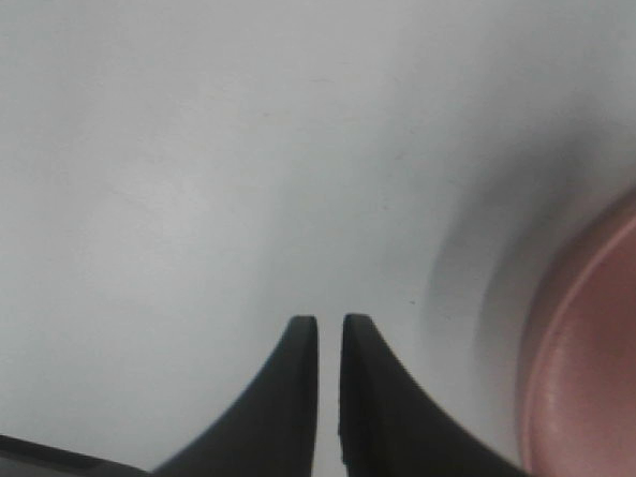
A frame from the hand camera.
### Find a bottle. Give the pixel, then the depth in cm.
Bottle not visible

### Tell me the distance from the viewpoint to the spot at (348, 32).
About 21.6 cm

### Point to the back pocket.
Not in view

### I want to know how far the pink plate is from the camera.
About 23.3 cm

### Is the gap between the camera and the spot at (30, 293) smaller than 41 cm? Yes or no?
Yes

